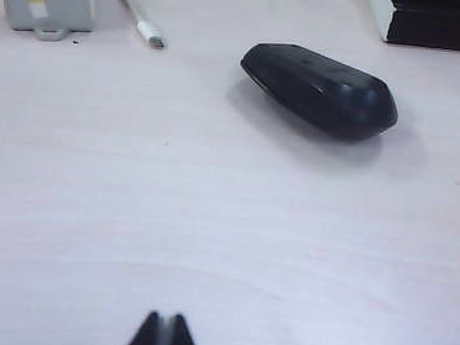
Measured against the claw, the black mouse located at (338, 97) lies right.
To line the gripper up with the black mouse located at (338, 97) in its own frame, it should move 71 millimetres to the right and 67 millimetres down.
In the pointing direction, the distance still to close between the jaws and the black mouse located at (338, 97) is 200 millimetres.
